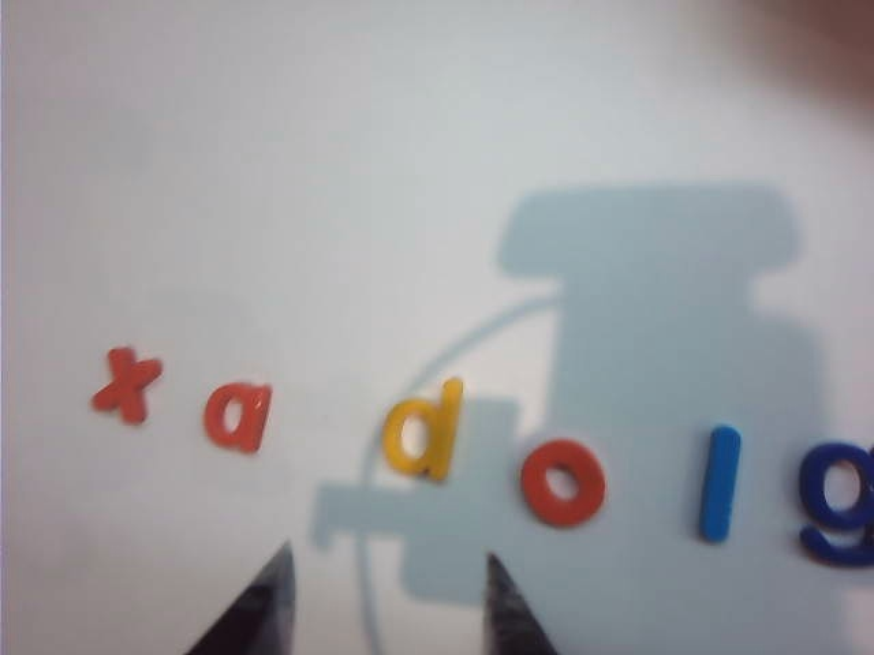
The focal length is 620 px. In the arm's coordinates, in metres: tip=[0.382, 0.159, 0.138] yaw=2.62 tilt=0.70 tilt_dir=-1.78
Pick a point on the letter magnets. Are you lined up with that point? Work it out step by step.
Letter magnets: pixel (424, 429)
Going straight down, the gripper lands at: (500, 480)
Error right in the picture ≈ -0.025 m
Error up in the picture ≈ 0.015 m
Picture right, in the arm's axes = (cos(yaw), sin(yaw)) = (cos(2.62), sin(2.62)) = (-0.867, 0.498)
Picture up, in the arm's axes = (-sin(yaw), cos(yaw)) = (-0.498, -0.867)
Move = error right · picture right + error up · picture up = -0.025 · (-0.867, 0.498) + 0.015 · (-0.498, -0.867) = (0.014, -0.025) m
New position = tip + move = (0.382, 0.159) + (0.014, -0.025) = (0.396, 0.134) m
Distance to move = √(0.014² + (-0.025)²) = 0.029 m
Lined up (within 0.02 m)? 0.029 ≥ 0.02, so no
